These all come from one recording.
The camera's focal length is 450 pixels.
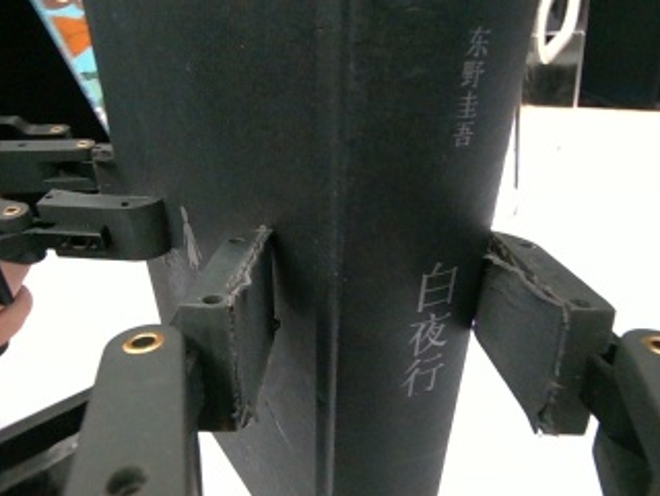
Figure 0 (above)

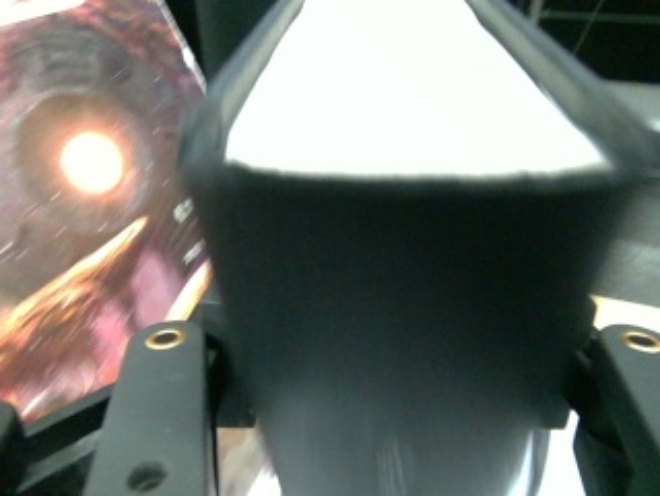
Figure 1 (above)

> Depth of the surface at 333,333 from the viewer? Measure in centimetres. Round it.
7
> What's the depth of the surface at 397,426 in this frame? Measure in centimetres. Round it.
8
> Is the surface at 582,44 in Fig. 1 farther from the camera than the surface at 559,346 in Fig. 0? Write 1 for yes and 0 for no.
1
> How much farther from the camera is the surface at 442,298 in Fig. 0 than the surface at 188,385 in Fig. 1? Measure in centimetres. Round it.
2
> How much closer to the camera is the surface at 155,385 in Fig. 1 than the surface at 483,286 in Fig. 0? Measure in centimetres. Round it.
3
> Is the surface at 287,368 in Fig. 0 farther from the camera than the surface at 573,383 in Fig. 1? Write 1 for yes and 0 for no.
1
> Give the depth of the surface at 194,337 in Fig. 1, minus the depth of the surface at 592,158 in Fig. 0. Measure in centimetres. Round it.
-27
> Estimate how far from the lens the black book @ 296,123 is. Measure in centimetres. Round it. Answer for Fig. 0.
8
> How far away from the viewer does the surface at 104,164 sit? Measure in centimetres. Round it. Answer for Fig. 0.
19
